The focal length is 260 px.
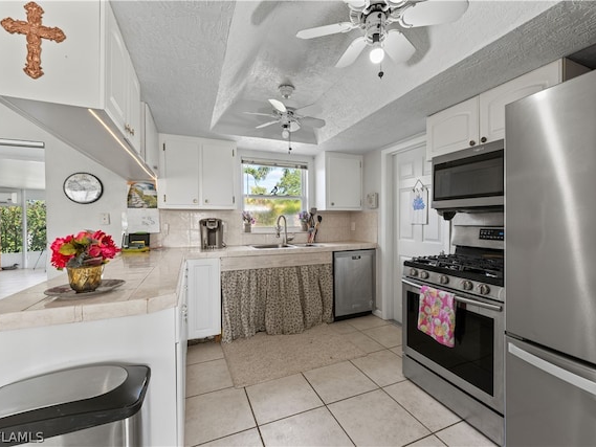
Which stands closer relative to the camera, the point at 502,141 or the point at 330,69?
the point at 502,141

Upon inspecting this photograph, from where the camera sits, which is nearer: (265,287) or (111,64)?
(111,64)

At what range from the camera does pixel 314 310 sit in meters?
3.13

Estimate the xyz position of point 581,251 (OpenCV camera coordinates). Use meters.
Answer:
(1.12, 0.11, 1.01)

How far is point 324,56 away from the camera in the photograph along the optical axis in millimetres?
1990

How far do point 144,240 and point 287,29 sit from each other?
2338 mm

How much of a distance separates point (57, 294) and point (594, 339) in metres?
2.06

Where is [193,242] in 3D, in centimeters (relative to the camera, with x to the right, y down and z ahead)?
(-127, 23, 326)

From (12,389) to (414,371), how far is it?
7.23 feet

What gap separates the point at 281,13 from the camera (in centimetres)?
160

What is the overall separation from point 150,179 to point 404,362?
119 inches

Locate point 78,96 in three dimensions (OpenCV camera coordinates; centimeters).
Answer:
(-91, -52, 112)

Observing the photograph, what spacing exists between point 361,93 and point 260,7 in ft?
3.58

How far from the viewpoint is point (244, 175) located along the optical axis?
3585 millimetres

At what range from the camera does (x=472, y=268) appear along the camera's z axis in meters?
1.62

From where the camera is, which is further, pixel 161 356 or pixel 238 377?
pixel 238 377

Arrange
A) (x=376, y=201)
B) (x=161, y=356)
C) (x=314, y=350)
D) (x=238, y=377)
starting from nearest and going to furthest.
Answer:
(x=161, y=356)
(x=238, y=377)
(x=314, y=350)
(x=376, y=201)

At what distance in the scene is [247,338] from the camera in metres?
2.85

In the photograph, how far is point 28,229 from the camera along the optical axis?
126 inches

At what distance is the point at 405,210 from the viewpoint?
313 cm

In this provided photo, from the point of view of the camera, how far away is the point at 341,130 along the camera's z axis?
2.75m

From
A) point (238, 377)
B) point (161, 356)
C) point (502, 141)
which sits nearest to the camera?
point (161, 356)

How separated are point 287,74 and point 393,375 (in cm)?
263
